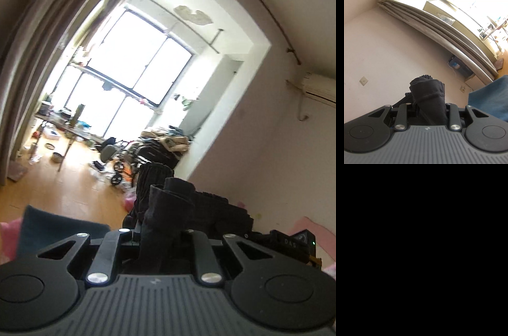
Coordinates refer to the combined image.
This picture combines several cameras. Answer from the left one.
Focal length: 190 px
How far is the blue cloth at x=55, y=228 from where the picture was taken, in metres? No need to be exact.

0.33 metres

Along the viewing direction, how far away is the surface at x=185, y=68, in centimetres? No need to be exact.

299 centimetres

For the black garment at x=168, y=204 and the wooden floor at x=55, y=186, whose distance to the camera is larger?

The wooden floor

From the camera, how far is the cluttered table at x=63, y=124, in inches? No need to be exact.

61 inches

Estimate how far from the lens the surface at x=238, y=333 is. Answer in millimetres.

34 millimetres

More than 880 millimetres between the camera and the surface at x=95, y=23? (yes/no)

Yes

